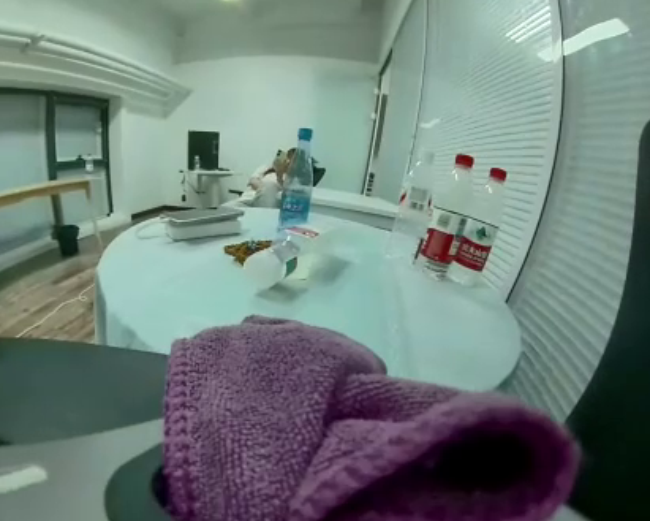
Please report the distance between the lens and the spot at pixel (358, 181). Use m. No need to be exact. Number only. 3.42
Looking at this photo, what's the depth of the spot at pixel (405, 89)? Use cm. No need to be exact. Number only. 167
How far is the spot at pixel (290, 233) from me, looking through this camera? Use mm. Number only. 323
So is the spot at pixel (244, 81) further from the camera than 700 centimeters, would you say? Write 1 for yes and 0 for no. 0
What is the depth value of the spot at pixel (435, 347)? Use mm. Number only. 241
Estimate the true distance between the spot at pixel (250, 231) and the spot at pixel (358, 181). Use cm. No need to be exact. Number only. 317
